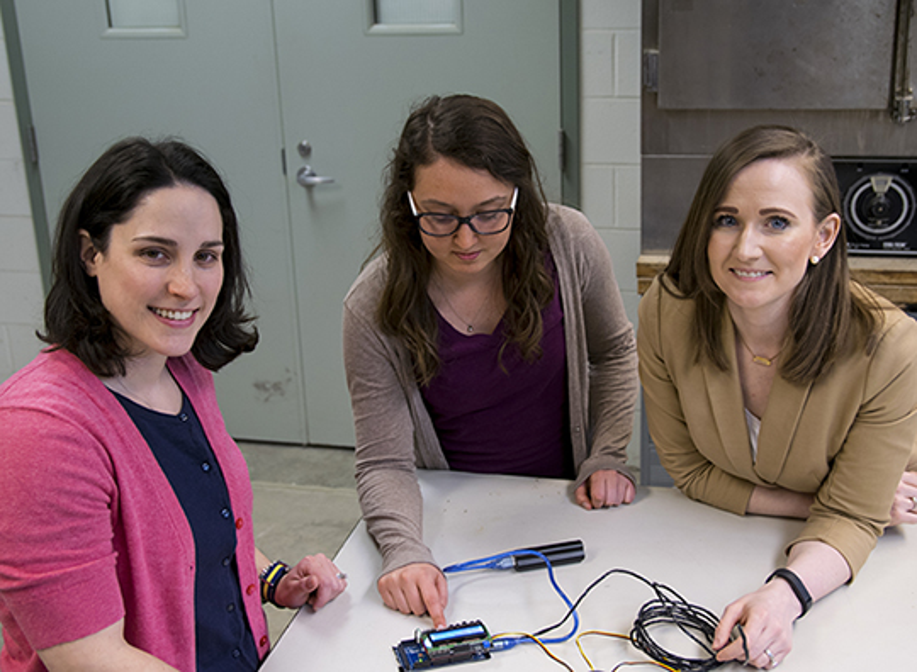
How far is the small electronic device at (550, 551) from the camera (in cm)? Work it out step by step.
Endpoints: (513, 562), (584, 550)
Real span ≈ 10.7 cm
Apparent span = √((584 - 513)² + (562 - 550)²) = 72 px
Focal length ≈ 850 px
Depth = focal length · real span / apparent span = 850 · 10.7 / 72 = 126.3 cm
